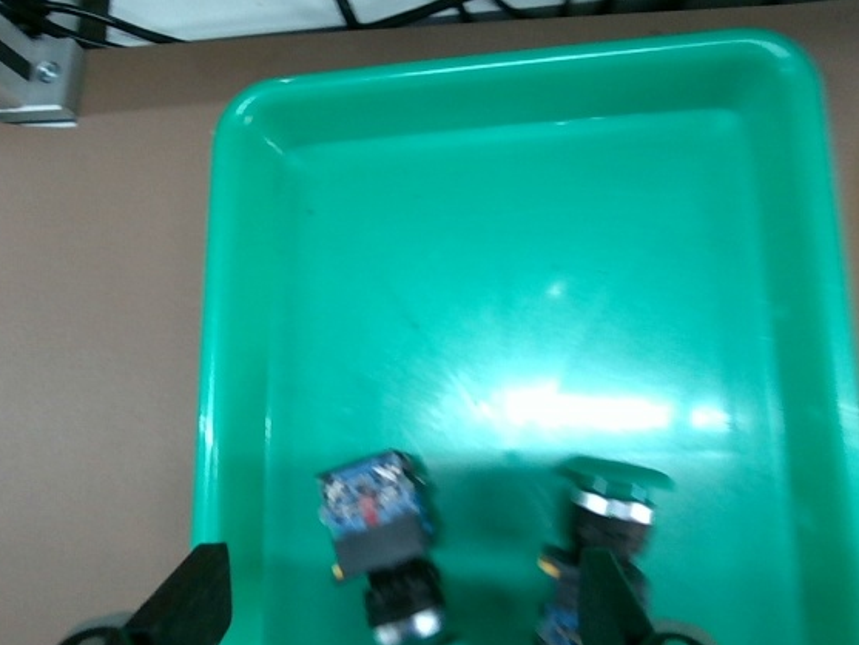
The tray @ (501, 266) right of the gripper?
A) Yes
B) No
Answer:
A
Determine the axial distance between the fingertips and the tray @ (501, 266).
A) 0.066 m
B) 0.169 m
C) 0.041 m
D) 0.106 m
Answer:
D
